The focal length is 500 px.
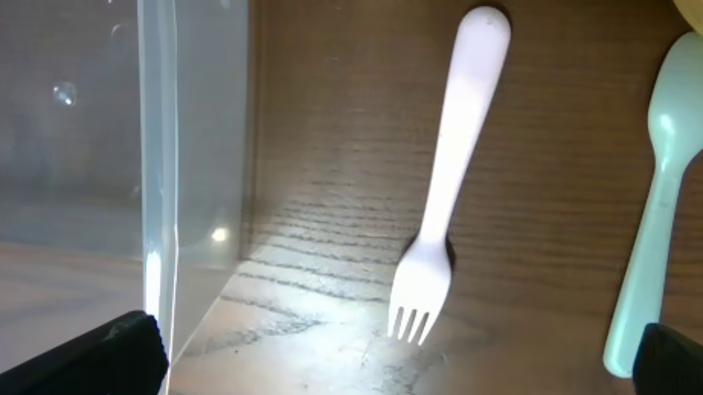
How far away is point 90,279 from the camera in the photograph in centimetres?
26.1

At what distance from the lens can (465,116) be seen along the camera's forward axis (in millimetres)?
206

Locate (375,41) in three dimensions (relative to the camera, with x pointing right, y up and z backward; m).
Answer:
(0.011, 0.067, -0.210)

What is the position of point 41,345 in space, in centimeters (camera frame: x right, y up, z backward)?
(-16.2, -7.7, -27.6)

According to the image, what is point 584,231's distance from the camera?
21.7 cm

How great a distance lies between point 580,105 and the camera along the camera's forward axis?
0.204m

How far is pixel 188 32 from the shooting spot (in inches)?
8.67

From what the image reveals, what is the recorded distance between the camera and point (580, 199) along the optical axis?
0.702ft

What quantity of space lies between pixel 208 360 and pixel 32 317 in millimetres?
94

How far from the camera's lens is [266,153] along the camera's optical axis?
0.755 feet

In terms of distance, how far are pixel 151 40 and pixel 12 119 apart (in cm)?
8.0

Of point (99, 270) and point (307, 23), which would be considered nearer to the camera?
point (307, 23)

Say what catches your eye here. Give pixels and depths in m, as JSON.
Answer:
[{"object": "white plastic fork", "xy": [446, 166], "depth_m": 0.215}, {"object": "pale mint-green plastic spoon", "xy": [667, 195], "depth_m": 0.204}]

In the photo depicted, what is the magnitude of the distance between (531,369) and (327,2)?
19.7 centimetres

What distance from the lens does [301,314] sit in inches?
9.82

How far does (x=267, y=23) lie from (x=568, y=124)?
0.137m

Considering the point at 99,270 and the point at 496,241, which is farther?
the point at 99,270

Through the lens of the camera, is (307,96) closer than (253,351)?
Yes
